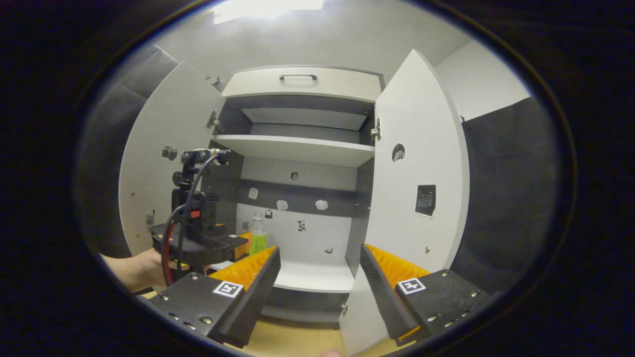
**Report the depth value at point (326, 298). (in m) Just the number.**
0.497

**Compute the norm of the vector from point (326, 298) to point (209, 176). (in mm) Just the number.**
691

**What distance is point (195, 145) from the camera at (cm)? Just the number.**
30.8

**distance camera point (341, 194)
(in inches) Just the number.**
26.1

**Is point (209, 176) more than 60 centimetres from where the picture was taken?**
no

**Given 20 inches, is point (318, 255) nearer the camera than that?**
no

